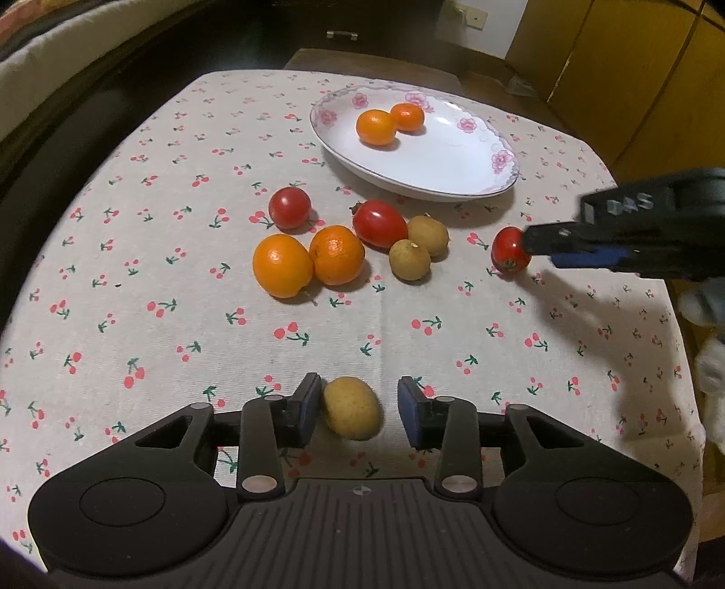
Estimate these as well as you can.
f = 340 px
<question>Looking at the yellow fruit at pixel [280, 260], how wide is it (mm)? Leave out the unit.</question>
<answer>32</answer>
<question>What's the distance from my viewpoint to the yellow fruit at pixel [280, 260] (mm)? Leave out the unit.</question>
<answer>178</answer>
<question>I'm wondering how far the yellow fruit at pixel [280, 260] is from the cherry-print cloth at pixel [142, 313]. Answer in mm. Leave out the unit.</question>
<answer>94</answer>
